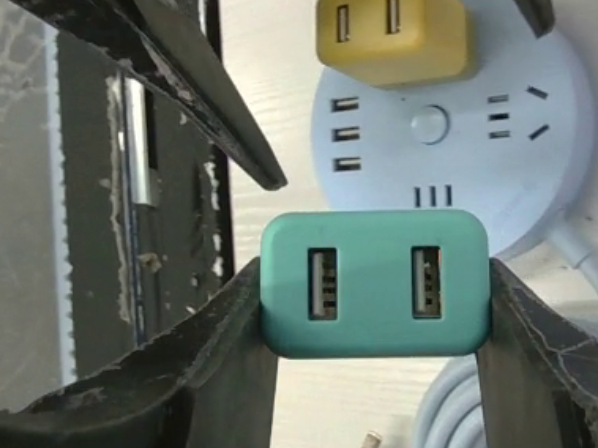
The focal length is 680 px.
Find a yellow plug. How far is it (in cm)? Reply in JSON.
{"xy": [395, 37], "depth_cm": 20.7}
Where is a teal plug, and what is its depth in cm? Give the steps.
Location: (371, 276)
Edge pixels: (260, 286), (489, 282)
Size in the image = √((489 - 260)² + (286 - 282)²) = 229 px
Physical size ≈ 3.9 cm
Depth = focal length · physical size / size in the image = 680 · 3.9 / 229 = 11.6 cm
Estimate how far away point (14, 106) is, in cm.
41.9
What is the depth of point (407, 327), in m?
0.12
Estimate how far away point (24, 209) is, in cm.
41.2
